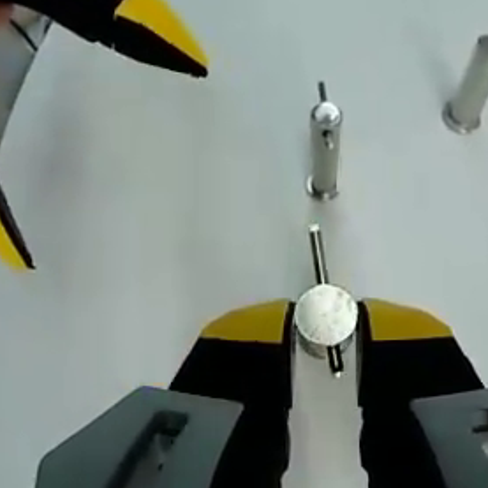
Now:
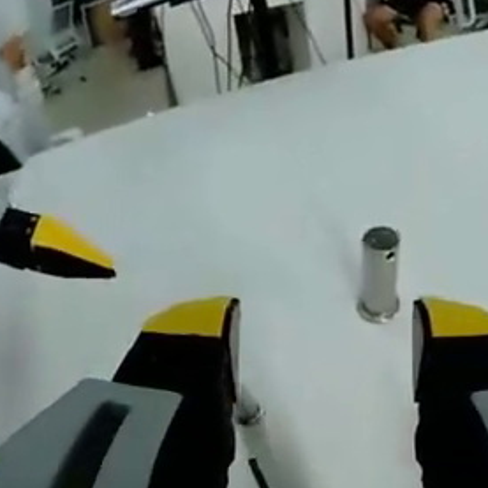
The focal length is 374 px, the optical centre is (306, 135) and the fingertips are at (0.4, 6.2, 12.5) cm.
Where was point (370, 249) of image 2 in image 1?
[481, 51]
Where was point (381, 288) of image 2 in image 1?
[472, 97]
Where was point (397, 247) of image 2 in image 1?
out of view
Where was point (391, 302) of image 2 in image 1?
[475, 116]
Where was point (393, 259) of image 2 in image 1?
out of view
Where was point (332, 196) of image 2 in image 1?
[426, 14]
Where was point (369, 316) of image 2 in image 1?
[453, 124]
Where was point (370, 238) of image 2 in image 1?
[483, 42]
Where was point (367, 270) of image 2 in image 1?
[468, 74]
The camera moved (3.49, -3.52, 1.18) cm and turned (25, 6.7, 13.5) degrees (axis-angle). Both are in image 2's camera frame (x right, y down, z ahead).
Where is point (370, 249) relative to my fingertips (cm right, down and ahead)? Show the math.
Match in image 1: (481, 51)
Lens distortion: too large to triangulate
Depth by eye ≈ 18.2 cm
Right of the camera ≈ 3.2 cm
Down from the camera ≈ 5.8 cm
From the fingertips = (right, down, depth) - fingertips = (3.2, 5.8, 18.2) - (0.4, 6.2, 12.5) = (2.8, -0.4, 5.7) cm
Between the fingers? no
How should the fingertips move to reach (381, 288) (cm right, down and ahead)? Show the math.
Match in image 1: (472, 97)
Lens distortion: too large to triangulate
Depth by eye ≈ 19.2 cm
Right of the camera ≈ 4.1 cm
Down from the camera ≈ 8.4 cm
From the fingertips = (right, down, depth) - fingertips = (4.1, 8.4, 19.2) - (0.4, 6.2, 12.5) = (3.7, 2.2, 6.7) cm
Between the fingers? no
